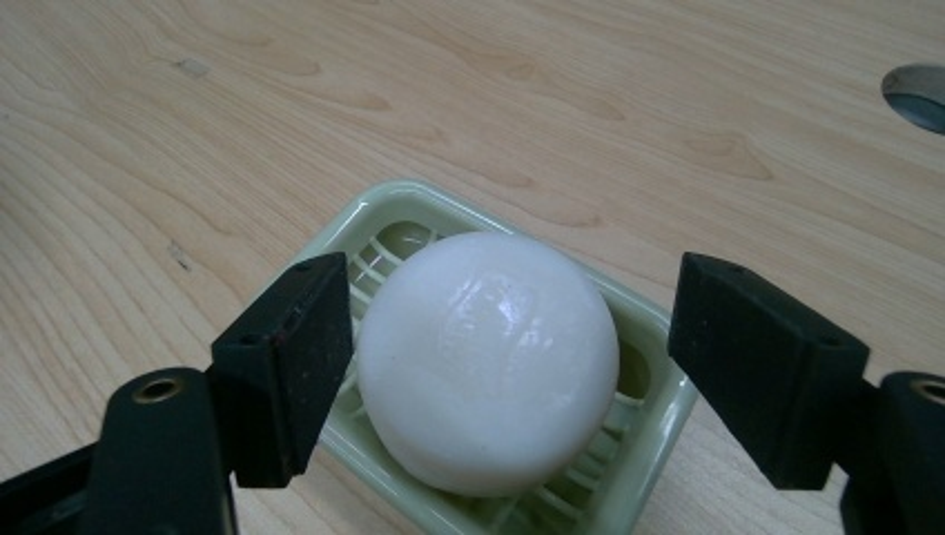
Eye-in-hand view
What's the round white soap bar's width, in cm?
Around 7 cm, I'd say.

Okay, the pale green slatted soap dish versus the round white soap bar: which one's closer to the camera?
It looks like the round white soap bar is nearer.

